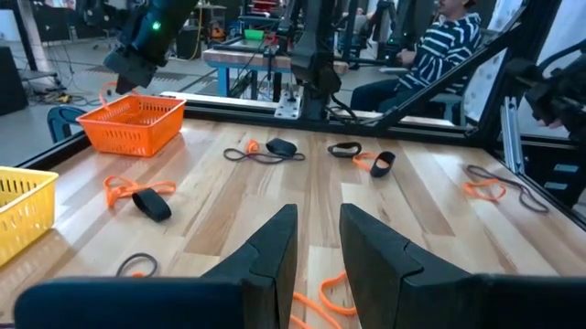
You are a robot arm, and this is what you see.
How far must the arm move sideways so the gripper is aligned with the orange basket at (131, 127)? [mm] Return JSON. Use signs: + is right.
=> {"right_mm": -254}
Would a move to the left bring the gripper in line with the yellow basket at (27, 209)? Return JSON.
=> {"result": true}
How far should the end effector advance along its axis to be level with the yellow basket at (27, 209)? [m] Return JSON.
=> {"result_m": 0.142}
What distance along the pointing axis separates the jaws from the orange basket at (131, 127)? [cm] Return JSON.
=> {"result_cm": 33.3}
